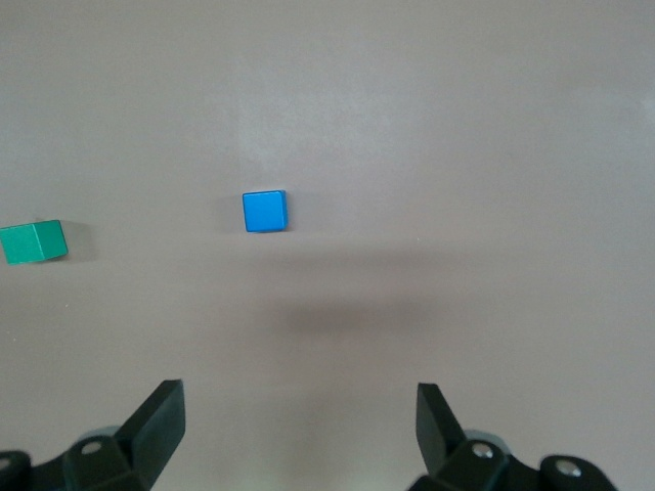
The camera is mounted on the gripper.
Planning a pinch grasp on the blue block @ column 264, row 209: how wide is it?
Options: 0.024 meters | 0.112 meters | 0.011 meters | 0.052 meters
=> 0.052 meters
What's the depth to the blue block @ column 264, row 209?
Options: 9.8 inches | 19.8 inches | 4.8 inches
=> 19.8 inches
